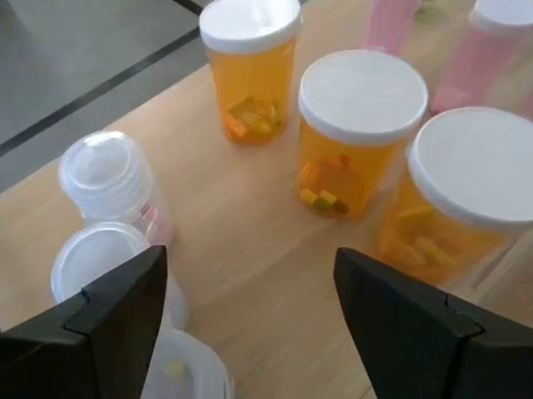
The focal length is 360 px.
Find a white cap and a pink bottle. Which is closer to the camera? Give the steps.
White cap: pixel (362, 88), depth ~ 13.0 cm
Pink bottle: pixel (503, 20), depth ~ 15.4 cm
Depths: 13.0 < 15.4
Closer: white cap
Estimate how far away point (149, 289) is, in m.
0.086
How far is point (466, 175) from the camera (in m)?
0.107
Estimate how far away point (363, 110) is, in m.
0.125
